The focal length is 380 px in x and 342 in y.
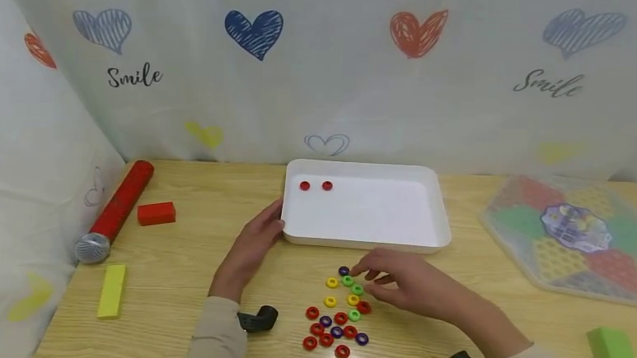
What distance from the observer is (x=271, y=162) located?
75.7 cm

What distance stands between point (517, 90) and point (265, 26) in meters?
0.388

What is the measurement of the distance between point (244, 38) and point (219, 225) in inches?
13.30

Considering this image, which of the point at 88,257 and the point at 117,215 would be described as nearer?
the point at 88,257

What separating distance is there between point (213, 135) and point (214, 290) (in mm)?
320

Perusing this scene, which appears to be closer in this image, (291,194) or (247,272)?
(247,272)

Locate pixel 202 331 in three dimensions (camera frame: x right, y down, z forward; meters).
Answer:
(-0.145, 0.214, 0.462)

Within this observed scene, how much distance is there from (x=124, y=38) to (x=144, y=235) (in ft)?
1.138

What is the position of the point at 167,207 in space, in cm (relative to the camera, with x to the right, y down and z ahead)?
(-26.5, 5.6, 64.3)

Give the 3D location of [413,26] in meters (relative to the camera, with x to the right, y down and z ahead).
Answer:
(0.118, -0.215, 0.514)

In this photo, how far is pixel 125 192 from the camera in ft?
2.091

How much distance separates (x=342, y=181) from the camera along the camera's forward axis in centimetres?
72.8

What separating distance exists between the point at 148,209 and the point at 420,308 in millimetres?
455

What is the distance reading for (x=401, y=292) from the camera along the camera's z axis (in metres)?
0.481

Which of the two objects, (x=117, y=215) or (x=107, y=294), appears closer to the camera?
(x=107, y=294)

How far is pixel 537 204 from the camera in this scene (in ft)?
2.394

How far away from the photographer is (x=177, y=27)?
502mm

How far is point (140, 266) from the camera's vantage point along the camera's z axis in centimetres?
58.1

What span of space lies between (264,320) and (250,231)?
14.2 centimetres

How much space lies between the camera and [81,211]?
0.555 meters

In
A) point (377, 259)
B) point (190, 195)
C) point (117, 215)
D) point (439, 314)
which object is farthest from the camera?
point (190, 195)

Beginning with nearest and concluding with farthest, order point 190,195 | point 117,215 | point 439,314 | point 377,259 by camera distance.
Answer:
point 439,314 < point 377,259 < point 117,215 < point 190,195

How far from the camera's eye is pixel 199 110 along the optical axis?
2.085ft
